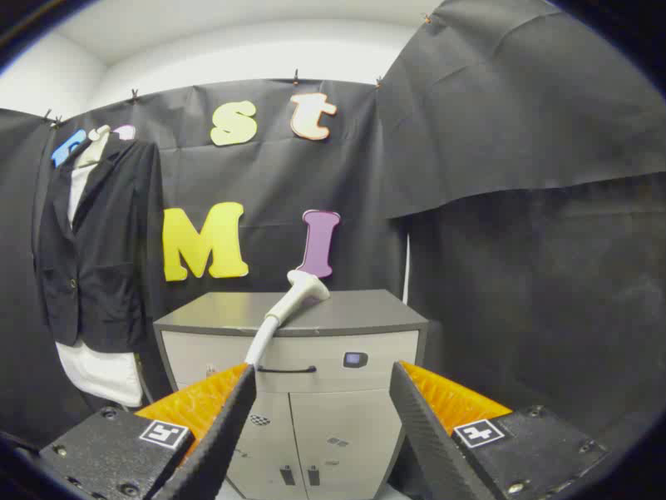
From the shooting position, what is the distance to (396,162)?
2.918 feet

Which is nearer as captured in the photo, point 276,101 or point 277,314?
point 277,314

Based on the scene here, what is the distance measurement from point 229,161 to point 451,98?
808 millimetres

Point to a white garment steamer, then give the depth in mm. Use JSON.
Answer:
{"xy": [290, 302], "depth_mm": 486}

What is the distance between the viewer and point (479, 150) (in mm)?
462

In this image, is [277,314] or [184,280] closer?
[277,314]

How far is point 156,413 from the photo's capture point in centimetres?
6.8

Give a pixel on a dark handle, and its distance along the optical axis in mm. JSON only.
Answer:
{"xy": [286, 370], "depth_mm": 426}

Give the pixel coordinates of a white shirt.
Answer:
[101,374]

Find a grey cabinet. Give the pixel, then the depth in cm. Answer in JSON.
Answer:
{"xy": [336, 313], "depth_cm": 52.4}

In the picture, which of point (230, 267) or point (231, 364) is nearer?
point (231, 364)

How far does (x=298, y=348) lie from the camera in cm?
43.2

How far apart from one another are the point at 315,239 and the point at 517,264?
0.715 metres

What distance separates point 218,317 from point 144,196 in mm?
379

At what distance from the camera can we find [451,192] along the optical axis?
58.7cm

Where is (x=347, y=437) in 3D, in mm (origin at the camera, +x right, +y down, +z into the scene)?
(35, 475, 453)

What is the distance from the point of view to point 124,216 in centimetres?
47.9

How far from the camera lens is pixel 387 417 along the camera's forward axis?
1.475 feet

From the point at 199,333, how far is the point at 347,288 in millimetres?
701

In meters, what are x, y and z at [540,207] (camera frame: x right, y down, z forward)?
(0.393, -0.099, 0.387)

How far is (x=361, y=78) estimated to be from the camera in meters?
0.951
